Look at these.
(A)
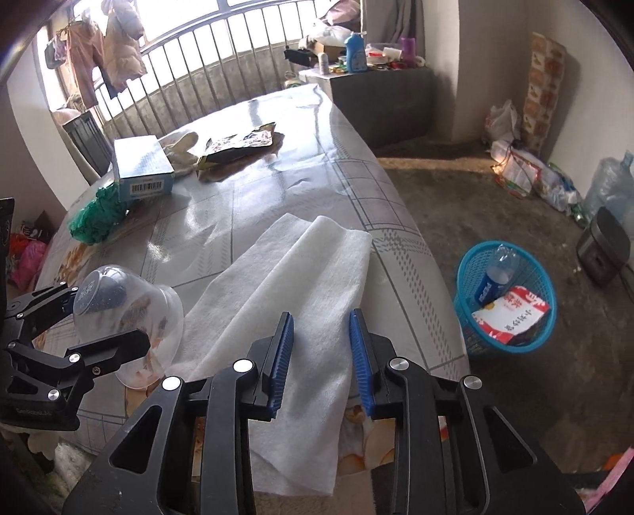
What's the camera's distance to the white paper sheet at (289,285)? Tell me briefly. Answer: Looks like 142 millimeters.
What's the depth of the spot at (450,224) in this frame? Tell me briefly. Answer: Somewhere near 767 millimeters.
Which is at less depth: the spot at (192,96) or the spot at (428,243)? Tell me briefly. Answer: The spot at (428,243) is nearer.
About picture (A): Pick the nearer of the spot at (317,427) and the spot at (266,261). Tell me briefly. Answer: The spot at (317,427) sits closer.
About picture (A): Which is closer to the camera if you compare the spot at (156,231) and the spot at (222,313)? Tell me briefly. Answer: That would be the spot at (222,313).
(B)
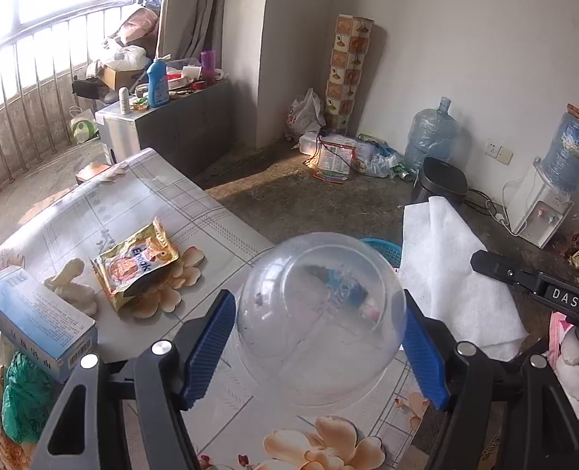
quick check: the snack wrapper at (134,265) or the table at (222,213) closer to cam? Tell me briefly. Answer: The snack wrapper is closer.
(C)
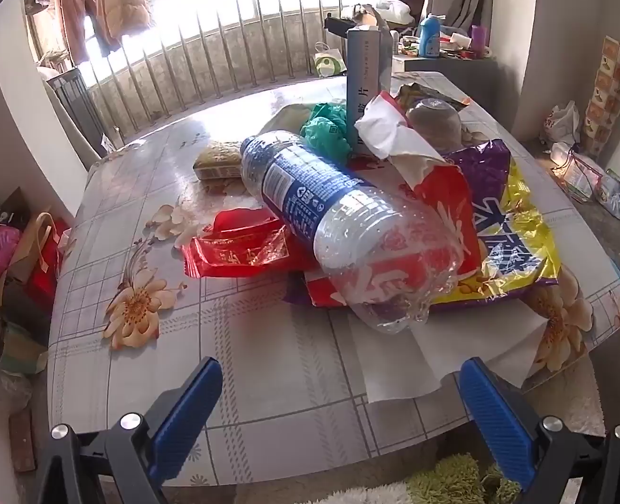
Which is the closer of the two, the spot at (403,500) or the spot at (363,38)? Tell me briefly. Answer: It looks like the spot at (403,500) is nearer.
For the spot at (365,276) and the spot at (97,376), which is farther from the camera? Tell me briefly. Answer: The spot at (97,376) is more distant.
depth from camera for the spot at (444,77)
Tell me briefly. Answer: The spot at (444,77) sits about 482 millimeters away.
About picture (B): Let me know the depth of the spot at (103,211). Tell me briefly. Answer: Its depth is about 337 millimeters.
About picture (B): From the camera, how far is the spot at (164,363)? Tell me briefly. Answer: Close to 66 millimeters.
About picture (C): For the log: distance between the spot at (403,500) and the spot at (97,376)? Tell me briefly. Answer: Close to 258 millimeters.
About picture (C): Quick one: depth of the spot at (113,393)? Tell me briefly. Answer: 180 millimeters.
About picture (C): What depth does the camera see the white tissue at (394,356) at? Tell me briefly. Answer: Roughly 168 millimeters.
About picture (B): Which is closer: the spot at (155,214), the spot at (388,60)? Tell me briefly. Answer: The spot at (155,214) is the nearer one.
